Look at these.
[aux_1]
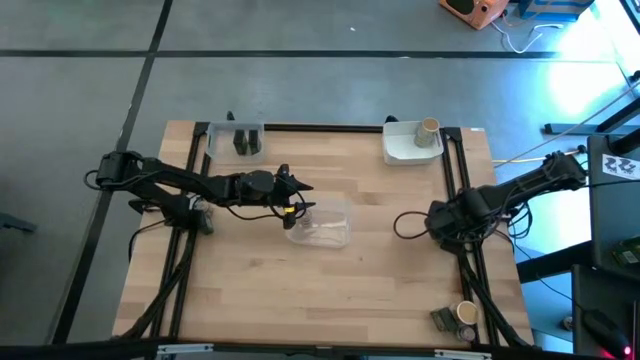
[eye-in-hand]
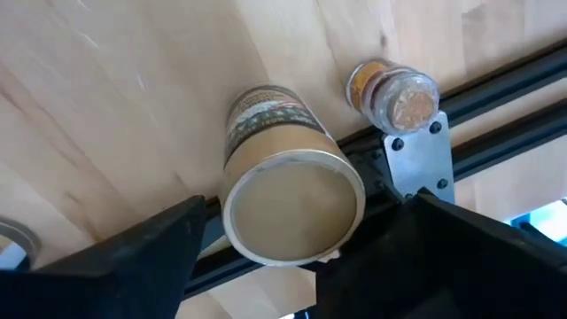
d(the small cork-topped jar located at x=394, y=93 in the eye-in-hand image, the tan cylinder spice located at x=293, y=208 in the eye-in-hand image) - 94 millimeters
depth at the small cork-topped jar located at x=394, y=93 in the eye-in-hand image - 161 millimeters
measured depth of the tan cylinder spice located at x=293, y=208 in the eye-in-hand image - 116 millimeters
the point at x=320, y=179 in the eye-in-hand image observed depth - 111 millimeters
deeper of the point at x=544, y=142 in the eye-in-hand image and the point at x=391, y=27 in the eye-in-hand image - The point at x=544, y=142 in the eye-in-hand image
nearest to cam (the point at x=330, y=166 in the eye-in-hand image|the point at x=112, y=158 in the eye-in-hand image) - The point at x=330, y=166 in the eye-in-hand image
